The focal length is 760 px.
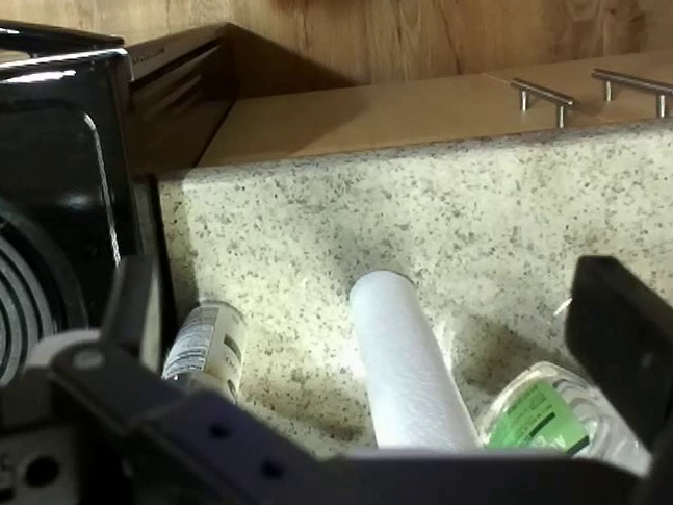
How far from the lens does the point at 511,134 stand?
0.574m

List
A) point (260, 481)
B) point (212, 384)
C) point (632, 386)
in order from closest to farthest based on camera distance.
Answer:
point (260, 481)
point (632, 386)
point (212, 384)

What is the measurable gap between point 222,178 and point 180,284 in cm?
9.0

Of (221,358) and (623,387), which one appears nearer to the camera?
(623,387)

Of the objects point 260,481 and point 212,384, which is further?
point 212,384

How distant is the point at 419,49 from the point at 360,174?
0.811m

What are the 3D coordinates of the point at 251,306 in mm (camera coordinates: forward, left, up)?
(591, 67, -42)

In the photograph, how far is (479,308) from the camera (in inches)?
23.63

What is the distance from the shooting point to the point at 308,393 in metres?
0.613

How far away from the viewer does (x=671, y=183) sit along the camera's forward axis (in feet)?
1.885

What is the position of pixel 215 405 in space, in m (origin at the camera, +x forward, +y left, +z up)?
(0.097, 0.015, -0.019)

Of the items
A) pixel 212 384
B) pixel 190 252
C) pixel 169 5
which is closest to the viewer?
pixel 212 384

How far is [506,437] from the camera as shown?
23.47 inches

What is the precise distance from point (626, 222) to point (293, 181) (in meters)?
0.240

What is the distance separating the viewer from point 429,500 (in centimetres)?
9.3

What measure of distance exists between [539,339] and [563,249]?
0.238 feet

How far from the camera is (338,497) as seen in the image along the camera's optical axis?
3.19 inches

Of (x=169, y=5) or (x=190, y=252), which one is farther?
(x=169, y=5)

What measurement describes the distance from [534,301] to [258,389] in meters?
0.221

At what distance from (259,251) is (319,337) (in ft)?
0.275

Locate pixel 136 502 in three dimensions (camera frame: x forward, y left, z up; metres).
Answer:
(0.096, 0.026, -0.032)

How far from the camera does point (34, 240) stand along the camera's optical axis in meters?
0.470

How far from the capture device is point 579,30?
1.314 m
